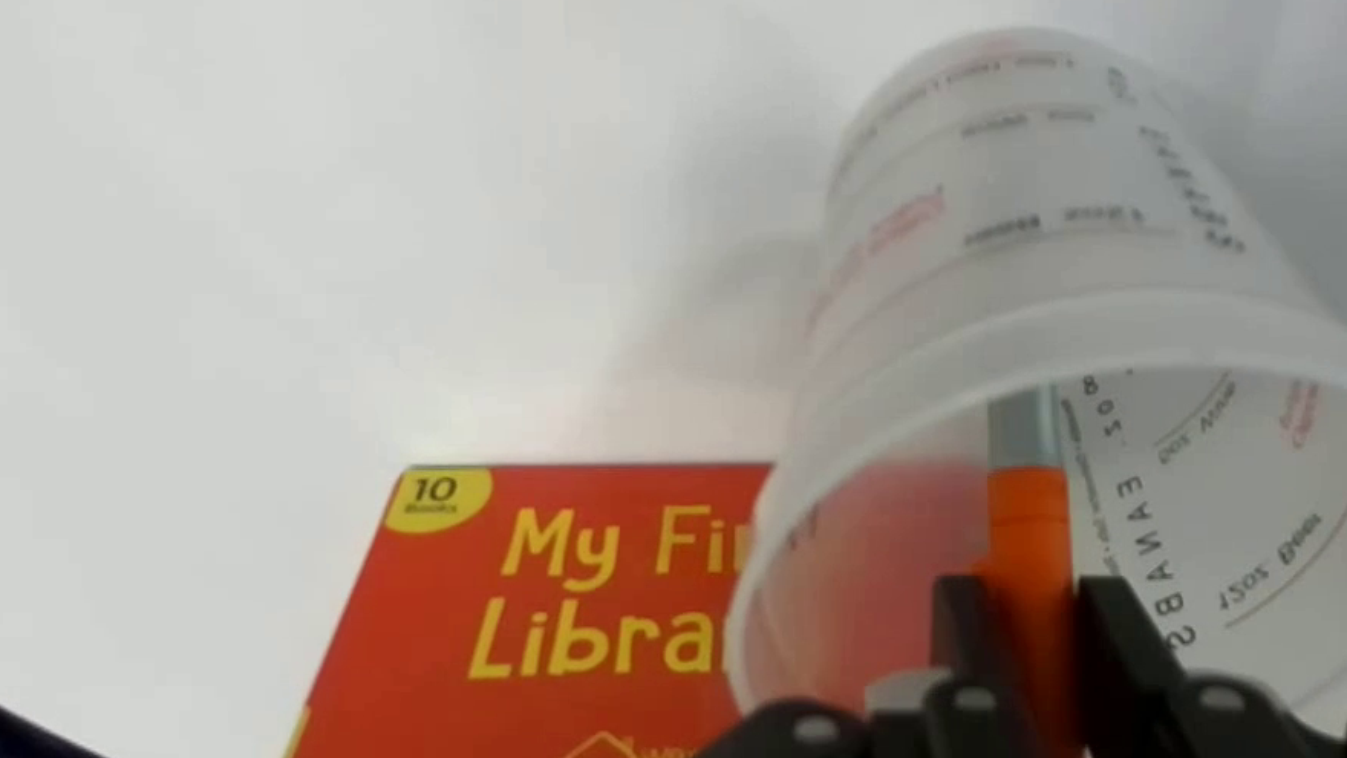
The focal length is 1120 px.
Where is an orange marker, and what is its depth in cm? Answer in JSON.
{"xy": [1029, 518], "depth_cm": 16.5}
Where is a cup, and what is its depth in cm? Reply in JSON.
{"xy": [1015, 222], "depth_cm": 13.8}
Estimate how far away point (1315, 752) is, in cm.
12.3
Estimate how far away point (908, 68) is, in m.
0.197
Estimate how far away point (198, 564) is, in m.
0.286
